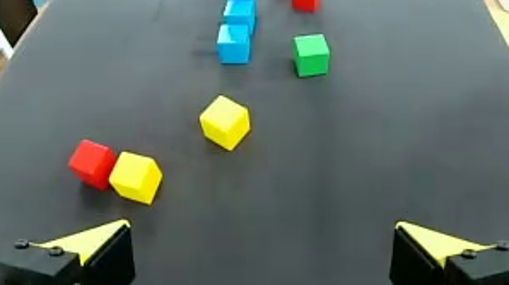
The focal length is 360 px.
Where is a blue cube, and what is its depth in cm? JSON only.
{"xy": [234, 41], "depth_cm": 37.0}
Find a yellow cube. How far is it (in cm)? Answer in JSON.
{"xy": [222, 122], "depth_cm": 30.5}
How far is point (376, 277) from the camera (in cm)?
23.4
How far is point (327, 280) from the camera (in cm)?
23.6
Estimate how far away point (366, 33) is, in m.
0.410
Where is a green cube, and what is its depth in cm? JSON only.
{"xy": [310, 46], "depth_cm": 35.9}
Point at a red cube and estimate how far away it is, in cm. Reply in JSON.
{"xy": [94, 161], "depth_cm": 28.4}
